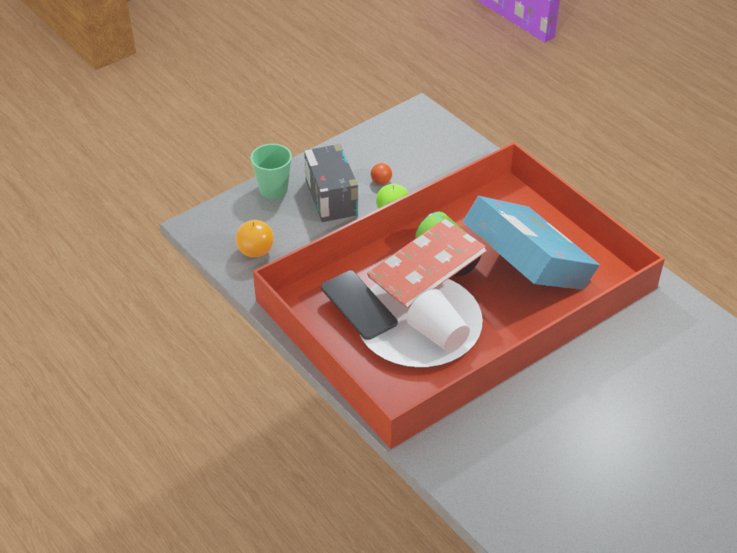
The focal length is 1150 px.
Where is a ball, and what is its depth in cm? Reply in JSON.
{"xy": [381, 173], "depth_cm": 223.9}
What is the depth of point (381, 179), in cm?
224.2
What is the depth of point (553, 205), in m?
2.220
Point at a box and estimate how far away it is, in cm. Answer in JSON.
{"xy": [331, 183], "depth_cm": 215.4}
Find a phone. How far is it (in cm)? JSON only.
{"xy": [359, 305], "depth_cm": 200.2}
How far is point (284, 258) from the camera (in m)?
2.021
